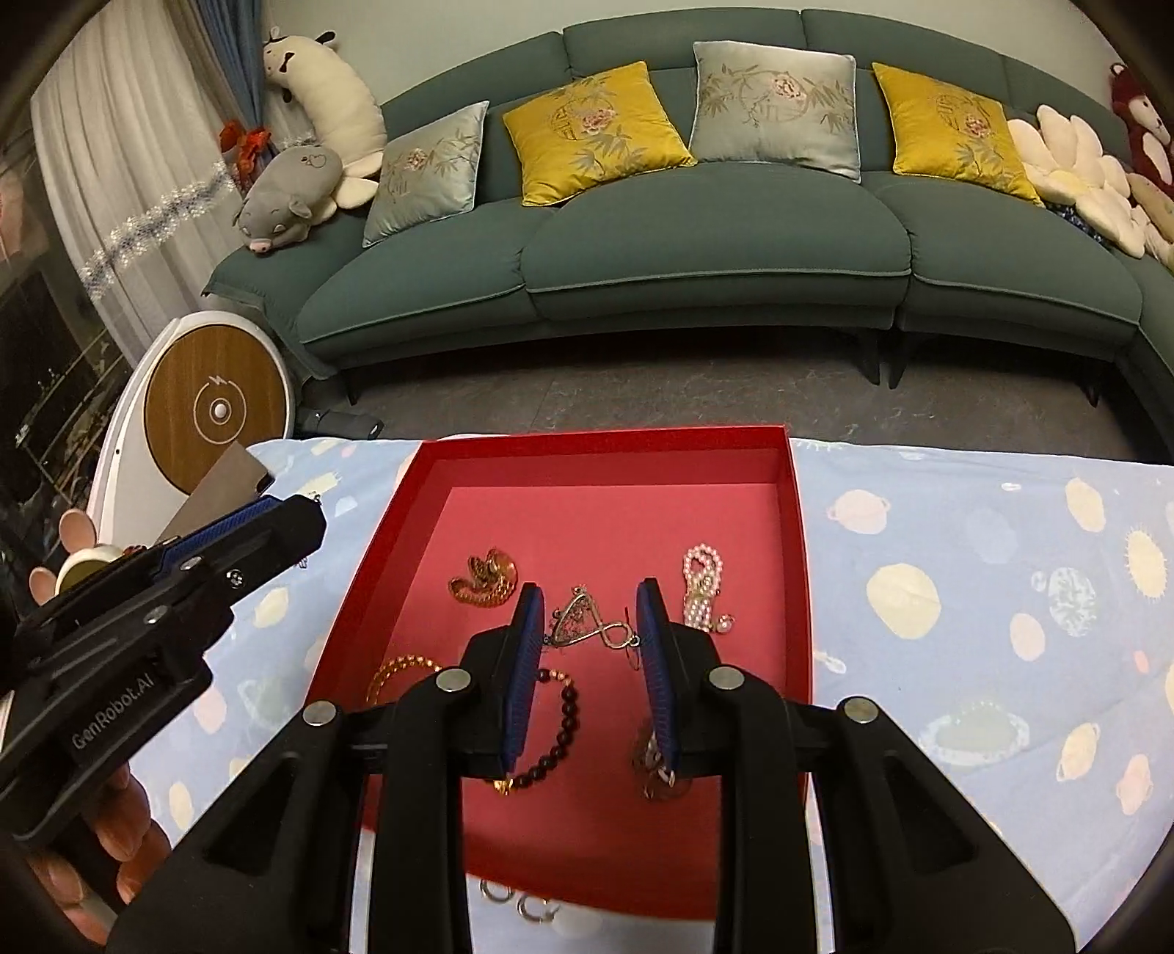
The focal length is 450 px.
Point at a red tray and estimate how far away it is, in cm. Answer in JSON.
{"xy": [602, 441], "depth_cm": 27.0}
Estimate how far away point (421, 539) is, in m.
0.299
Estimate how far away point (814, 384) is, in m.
0.861
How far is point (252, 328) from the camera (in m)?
0.920
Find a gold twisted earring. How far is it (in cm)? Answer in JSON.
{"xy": [588, 624], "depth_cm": 23.9}
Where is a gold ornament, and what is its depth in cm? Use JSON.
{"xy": [485, 580], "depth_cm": 26.2}
